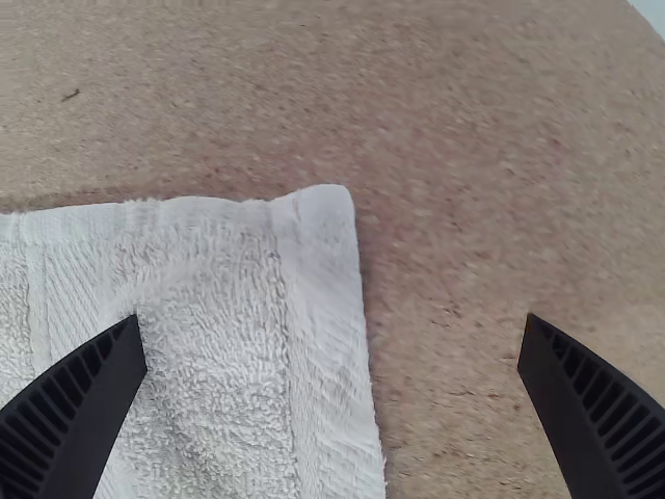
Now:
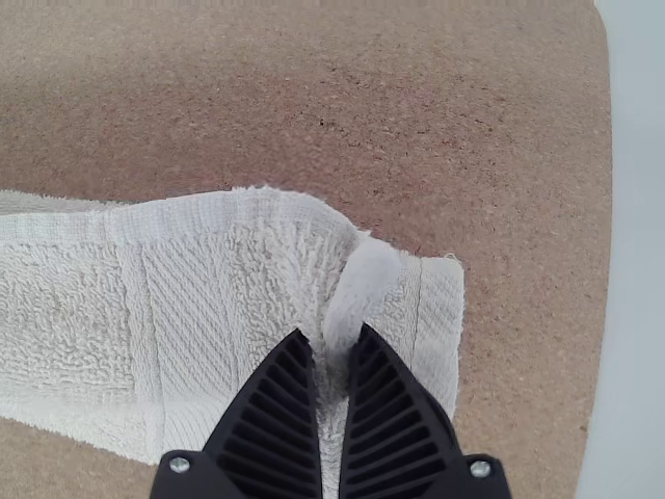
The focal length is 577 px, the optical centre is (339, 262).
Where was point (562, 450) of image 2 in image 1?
out of view
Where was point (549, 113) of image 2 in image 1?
[614, 327]
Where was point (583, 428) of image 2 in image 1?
out of view
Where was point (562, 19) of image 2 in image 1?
[628, 97]
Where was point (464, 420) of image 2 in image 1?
out of view
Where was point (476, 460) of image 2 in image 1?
on the gripper
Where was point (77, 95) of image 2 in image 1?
out of view
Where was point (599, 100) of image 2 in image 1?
out of view
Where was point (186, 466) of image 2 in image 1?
out of view
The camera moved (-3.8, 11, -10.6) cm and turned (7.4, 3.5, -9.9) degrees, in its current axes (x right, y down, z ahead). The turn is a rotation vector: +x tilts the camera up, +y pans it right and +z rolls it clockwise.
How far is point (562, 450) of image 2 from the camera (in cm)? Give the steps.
Match in image 1: out of view, so can't triangulate
Depth by eye: about 20.3 cm
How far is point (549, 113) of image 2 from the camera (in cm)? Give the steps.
Match in image 1: (614, 327)
Lens distortion: too large to triangulate
Depth by eye: about 23.3 cm
